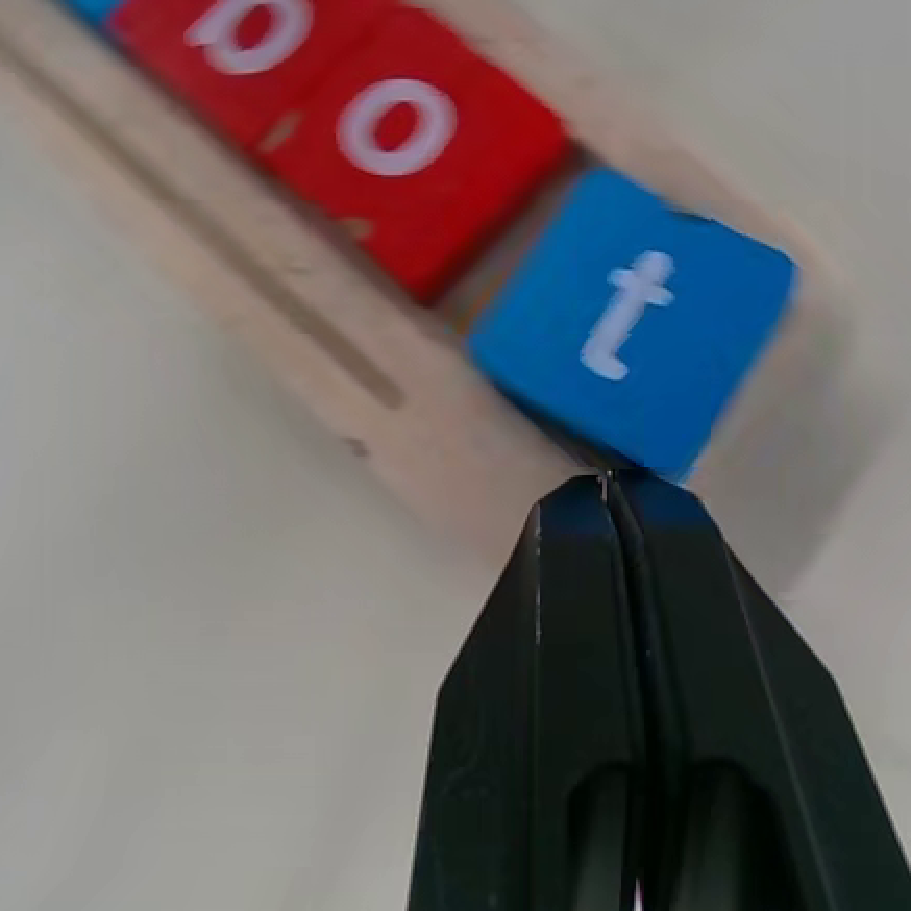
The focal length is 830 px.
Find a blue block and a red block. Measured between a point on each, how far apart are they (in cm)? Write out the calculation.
Blue block: at (641, 309), depth: about 10.2 cm
Red block: at (247, 17), depth: about 11.7 cm
Gap in the image plane: about 7.1 cm
Depth gap = 11.7 - 10.2 = 1.5 cm
Distance = sqrt(gap in the image plane^2 + depth gap^2) = sqrt(7.1^2 + 1.5^2) = 7.3 cm
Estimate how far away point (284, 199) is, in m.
0.115
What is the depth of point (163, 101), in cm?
11.8
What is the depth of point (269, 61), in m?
0.116
